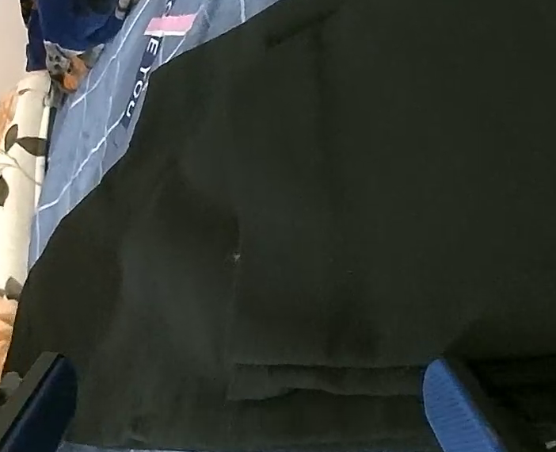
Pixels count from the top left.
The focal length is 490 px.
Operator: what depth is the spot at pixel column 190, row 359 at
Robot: approx. 21.6 centimeters
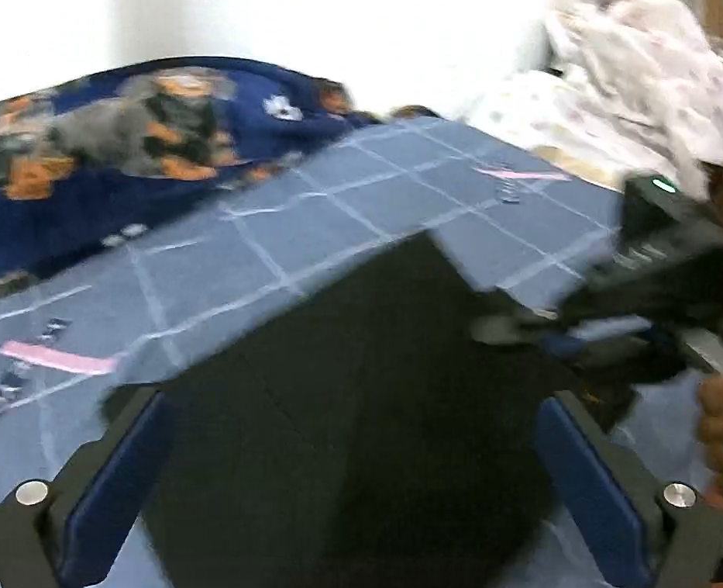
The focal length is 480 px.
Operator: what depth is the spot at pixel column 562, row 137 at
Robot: approx. 90.5 centimeters
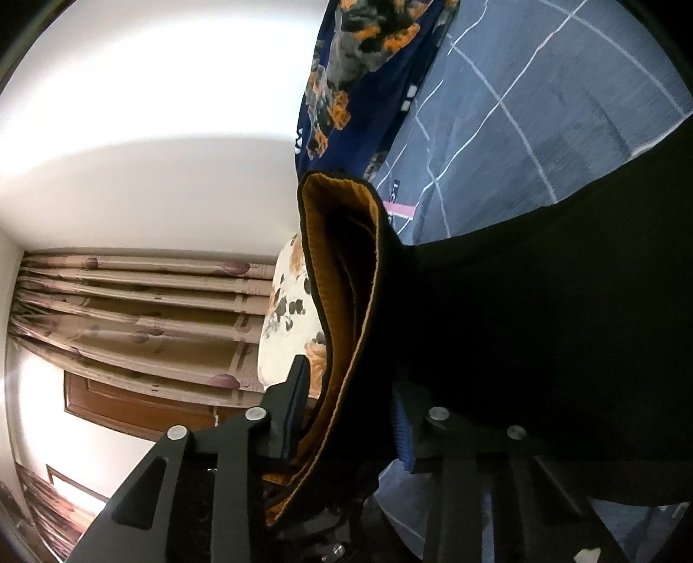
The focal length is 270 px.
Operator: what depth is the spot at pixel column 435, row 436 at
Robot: approx. 7.1 centimeters
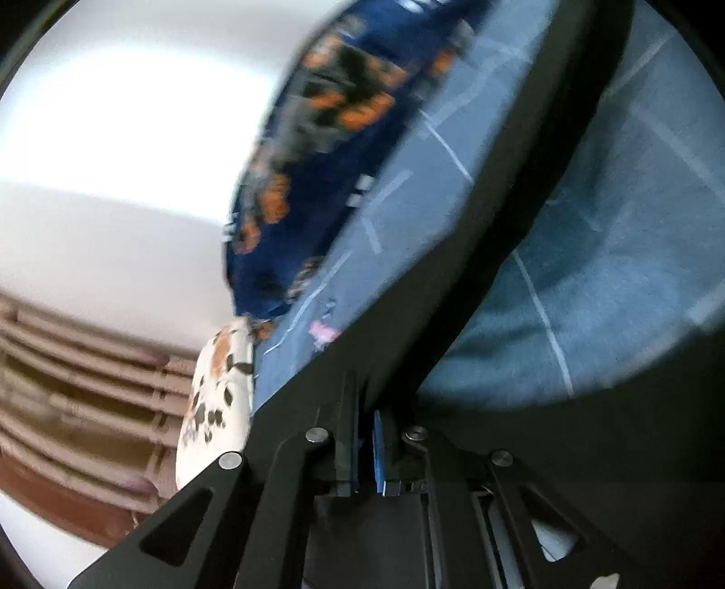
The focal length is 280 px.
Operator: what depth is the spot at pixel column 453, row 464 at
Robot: approx. 6.1 centimeters
